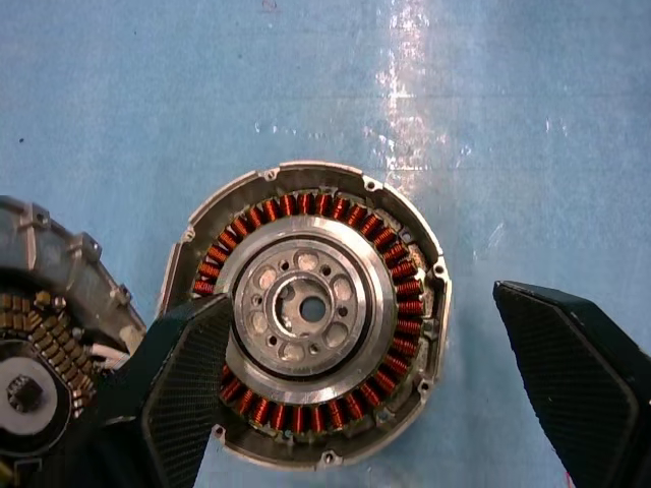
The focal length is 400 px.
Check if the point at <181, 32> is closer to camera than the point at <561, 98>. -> No
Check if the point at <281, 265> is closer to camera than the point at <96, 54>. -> Yes
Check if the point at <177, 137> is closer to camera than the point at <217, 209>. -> No
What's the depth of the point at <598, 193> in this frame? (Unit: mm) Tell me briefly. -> Relative to the camera, the point at <598, 193> sits at a depth of 148 millimeters.
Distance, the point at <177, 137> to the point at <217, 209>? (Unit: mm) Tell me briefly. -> Measured in 3D, the distance from the point at <177, 137> to the point at <217, 209> is 60 millimeters.
